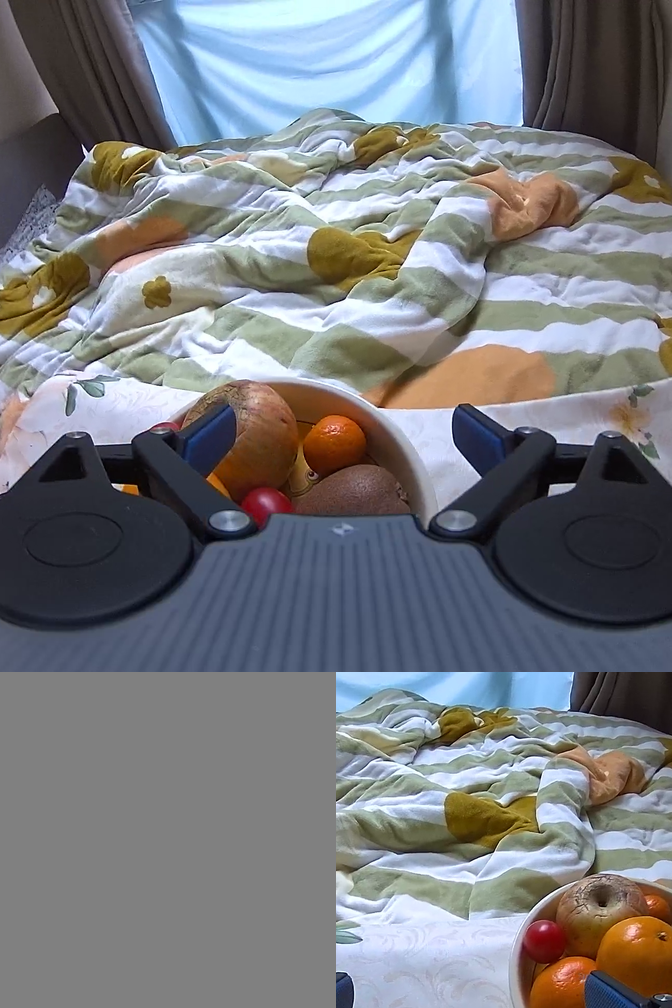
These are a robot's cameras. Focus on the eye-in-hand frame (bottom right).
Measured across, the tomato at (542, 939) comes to 30 millimetres.
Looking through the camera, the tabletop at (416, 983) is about 284 millimetres away.
